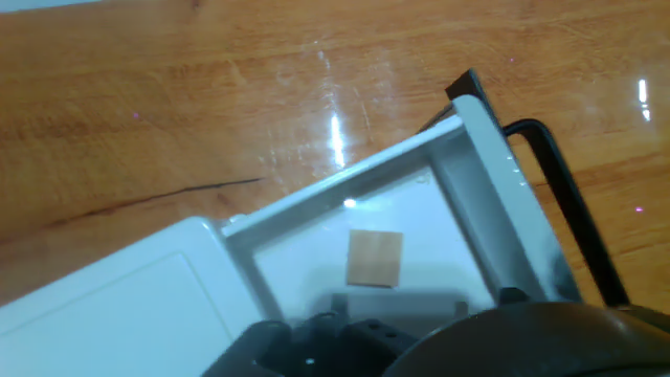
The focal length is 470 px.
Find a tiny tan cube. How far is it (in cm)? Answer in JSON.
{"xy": [375, 246], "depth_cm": 31.9}
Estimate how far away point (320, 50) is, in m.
0.429
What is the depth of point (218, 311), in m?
0.224
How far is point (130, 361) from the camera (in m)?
0.222
